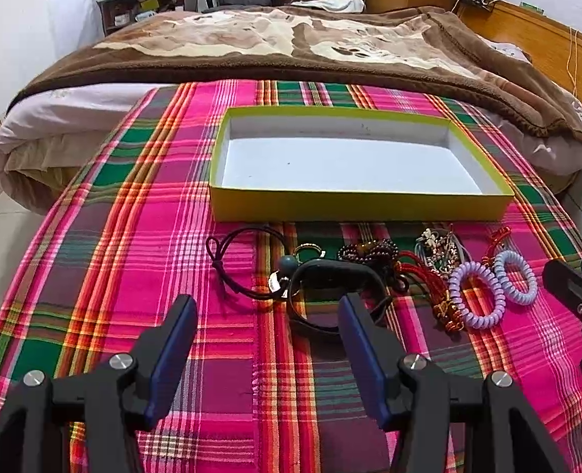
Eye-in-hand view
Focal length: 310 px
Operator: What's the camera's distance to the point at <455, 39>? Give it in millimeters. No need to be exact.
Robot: Depth: 1156 mm.
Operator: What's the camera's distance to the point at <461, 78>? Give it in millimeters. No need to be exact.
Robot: Depth: 586 mm.
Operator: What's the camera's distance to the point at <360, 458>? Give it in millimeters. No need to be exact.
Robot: Depth: 131 mm.
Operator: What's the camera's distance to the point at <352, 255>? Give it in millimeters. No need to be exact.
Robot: Depth: 216 mm.
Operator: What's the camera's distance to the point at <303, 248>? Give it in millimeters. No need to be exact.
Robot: Depth: 231 mm.
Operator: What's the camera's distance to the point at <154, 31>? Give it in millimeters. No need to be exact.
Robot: Depth: 899 mm.
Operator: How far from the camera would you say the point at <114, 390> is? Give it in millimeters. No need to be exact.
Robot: The depth is 60 mm.
